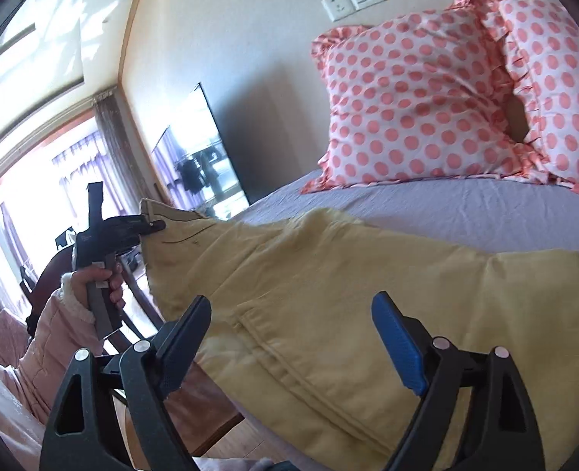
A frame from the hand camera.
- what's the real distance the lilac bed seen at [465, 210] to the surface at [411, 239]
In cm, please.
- 11.1 cm
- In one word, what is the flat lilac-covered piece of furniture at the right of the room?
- Bed
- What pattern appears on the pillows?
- Polka dots
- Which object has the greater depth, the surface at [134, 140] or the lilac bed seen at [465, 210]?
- The surface at [134, 140] is further.
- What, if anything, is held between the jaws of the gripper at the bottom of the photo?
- Nothing is clearly held
